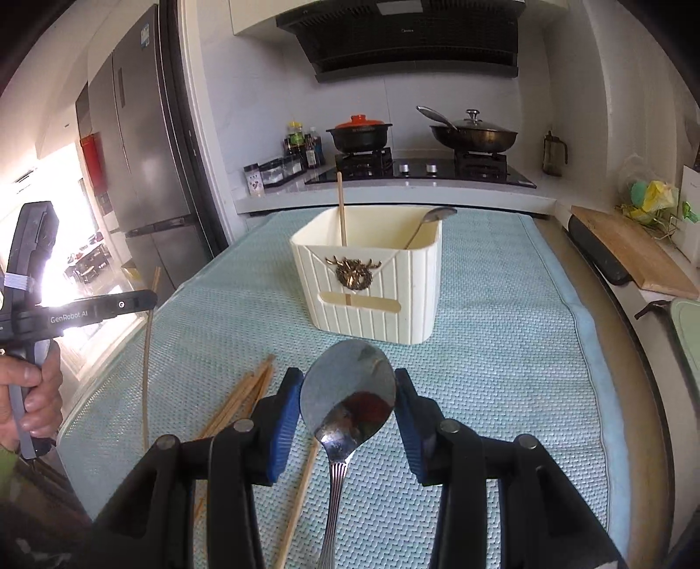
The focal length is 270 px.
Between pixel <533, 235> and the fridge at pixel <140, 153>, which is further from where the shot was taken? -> The fridge at pixel <140, 153>, it's more distant.
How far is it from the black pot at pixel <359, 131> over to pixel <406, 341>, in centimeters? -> It's about 81.1 centimeters.
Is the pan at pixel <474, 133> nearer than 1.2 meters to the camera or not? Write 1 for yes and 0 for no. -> 1
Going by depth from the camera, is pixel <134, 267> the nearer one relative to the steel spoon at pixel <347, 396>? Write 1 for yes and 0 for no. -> 0
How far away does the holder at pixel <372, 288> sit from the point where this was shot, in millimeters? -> Somewhere near 275 millimeters.
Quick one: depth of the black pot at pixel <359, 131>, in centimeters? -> 79.9 centimeters or so.
